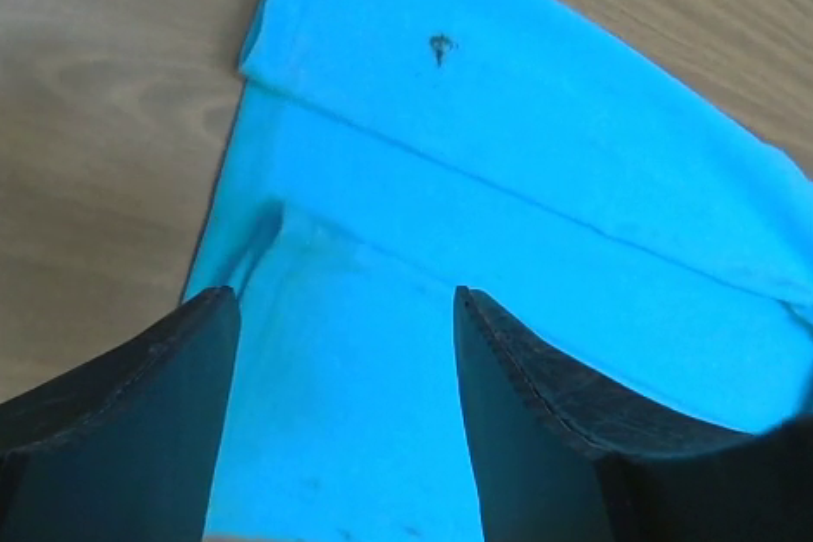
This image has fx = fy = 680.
Query: Please estimate the fingertips' distance from the cloth at (441, 134). Answer in cm. Return JSON.
Result: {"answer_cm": 12.4}
